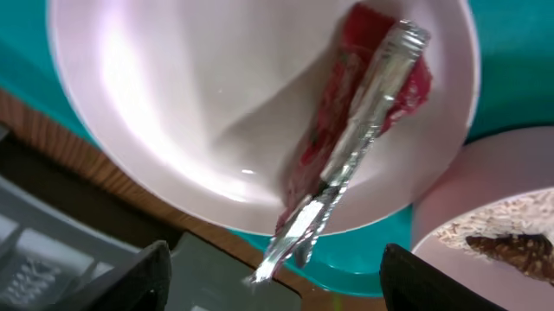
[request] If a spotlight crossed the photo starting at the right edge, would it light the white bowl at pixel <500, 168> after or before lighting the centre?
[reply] before
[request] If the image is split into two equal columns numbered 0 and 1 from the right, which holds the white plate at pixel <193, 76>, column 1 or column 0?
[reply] column 1
